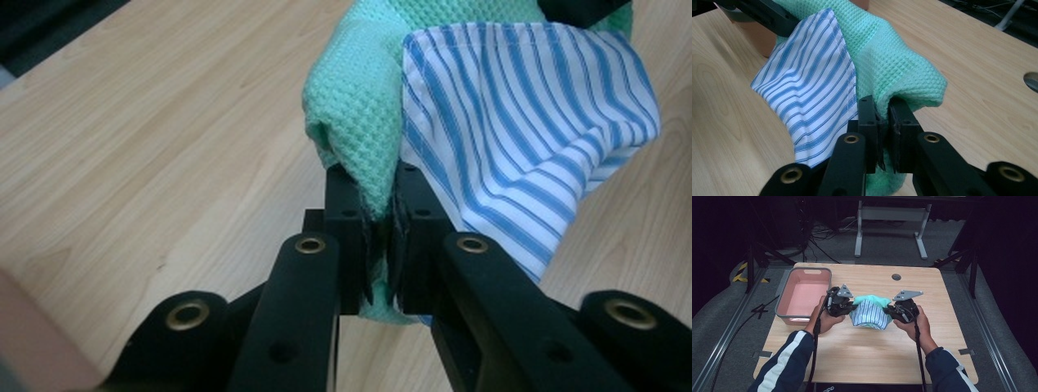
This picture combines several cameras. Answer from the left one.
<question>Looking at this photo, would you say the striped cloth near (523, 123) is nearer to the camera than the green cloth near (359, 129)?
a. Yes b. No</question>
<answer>b.</answer>
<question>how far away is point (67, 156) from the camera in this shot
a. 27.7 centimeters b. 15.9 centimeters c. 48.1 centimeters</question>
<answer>a.</answer>
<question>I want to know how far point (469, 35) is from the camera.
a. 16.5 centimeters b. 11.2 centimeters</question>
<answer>b.</answer>
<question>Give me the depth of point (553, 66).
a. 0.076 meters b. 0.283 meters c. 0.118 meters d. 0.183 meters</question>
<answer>c.</answer>
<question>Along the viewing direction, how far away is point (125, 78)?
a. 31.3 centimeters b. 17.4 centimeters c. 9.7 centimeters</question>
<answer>a.</answer>
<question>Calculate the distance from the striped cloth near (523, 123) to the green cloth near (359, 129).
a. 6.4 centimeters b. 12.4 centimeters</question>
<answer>a.</answer>
